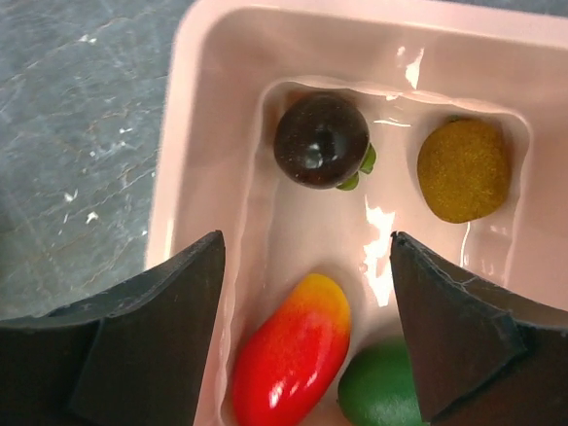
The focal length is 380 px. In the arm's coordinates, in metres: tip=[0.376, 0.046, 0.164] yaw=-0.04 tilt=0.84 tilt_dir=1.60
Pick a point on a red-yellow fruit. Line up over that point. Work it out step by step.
Red-yellow fruit: pixel (292, 353)
Spot straight below the gripper: (321, 206)
Offset right in the image ≈ -0.016 m
Offset up in the image ≈ -0.092 m
Image right, in the arm's axes = (cos(yaw), sin(yaw)) = (cos(-0.04), sin(-0.04)) = (0.999, -0.040)
Image up, in the arm's axes = (-sin(yaw), cos(yaw)) = (0.040, 0.999)
Move = offset right × image right + offset up × image up = -0.016 × (0.999, -0.040) + (-0.092) × (0.040, 0.999) = (-0.020, -0.091) m
Goal = tip + move = (0.376, 0.046) + (-0.020, -0.091) = (0.356, -0.045) m
Length of the move = √((-0.020)² + (-0.091)²) = 0.093 m
Lined up already (within 0.02 m)? 0.093 ≥ 0.02, so no
